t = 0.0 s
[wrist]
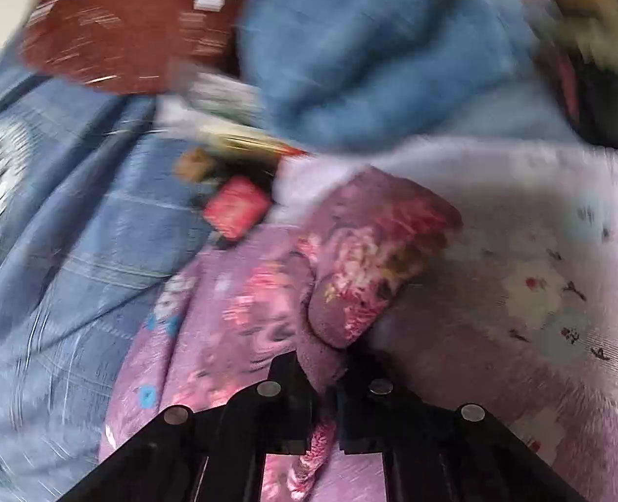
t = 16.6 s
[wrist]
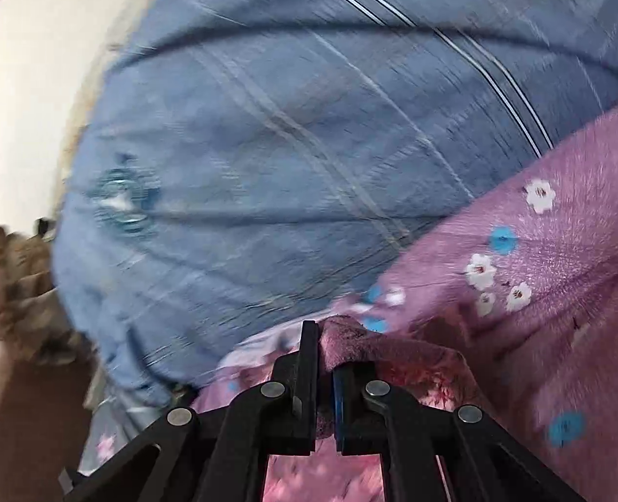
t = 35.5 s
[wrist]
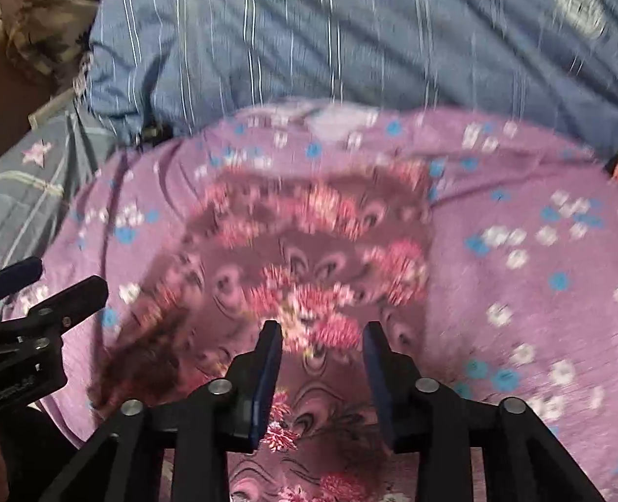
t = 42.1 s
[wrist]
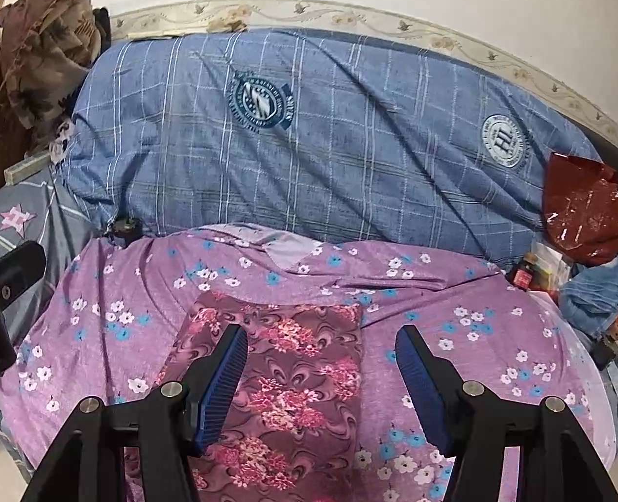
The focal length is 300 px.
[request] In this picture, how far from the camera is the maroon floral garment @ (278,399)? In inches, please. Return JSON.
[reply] {"estimate_in": 12}
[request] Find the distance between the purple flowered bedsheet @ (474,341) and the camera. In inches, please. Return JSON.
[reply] {"estimate_in": 17}
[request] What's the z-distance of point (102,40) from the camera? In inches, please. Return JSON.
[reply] {"estimate_in": 23}
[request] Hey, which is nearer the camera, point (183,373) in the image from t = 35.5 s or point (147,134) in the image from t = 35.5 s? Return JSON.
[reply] {"estimate": "point (183,373) in the image from t = 35.5 s"}
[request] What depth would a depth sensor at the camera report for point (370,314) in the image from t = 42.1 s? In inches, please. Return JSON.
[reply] {"estimate_in": 18}
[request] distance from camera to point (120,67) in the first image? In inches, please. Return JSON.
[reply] {"estimate_in": 8}
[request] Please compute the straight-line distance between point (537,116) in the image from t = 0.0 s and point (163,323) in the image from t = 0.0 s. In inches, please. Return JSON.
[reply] {"estimate_in": 12}
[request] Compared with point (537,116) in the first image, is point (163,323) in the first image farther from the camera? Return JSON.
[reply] {"estimate": true}
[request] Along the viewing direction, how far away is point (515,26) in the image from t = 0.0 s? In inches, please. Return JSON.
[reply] {"estimate_in": 3}
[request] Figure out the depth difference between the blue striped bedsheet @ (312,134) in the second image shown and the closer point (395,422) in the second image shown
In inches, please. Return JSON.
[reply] {"estimate_in": 7}
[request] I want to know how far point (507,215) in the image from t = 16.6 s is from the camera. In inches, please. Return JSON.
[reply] {"estimate_in": 7}
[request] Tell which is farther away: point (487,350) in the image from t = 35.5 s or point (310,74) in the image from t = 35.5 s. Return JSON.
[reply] {"estimate": "point (310,74) in the image from t = 35.5 s"}
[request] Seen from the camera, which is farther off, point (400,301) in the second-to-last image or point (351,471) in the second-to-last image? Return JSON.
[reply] {"estimate": "point (400,301) in the second-to-last image"}
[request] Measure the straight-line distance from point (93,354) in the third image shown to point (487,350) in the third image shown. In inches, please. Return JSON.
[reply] {"estimate_in": 14}
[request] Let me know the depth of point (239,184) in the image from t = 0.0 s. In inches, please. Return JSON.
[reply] {"estimate_in": 9}
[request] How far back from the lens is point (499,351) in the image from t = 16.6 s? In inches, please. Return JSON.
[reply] {"estimate_in": 6}
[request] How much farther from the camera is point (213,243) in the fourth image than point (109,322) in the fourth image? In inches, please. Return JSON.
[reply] {"estimate_in": 7}
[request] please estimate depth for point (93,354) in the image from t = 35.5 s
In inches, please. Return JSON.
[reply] {"estimate_in": 9}
